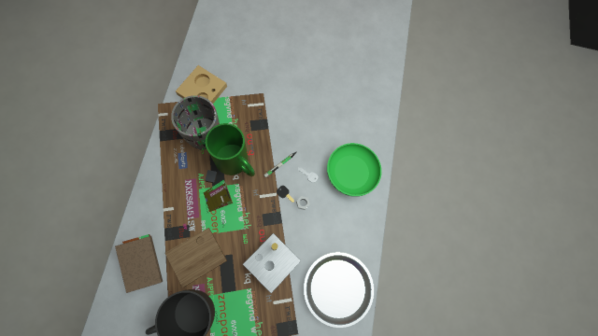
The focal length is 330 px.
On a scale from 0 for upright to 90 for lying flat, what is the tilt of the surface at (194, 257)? 90°
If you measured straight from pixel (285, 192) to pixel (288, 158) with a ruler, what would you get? 77 millimeters
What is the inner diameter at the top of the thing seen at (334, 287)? 133 millimeters
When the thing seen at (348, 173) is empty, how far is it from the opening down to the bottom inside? 25 millimeters
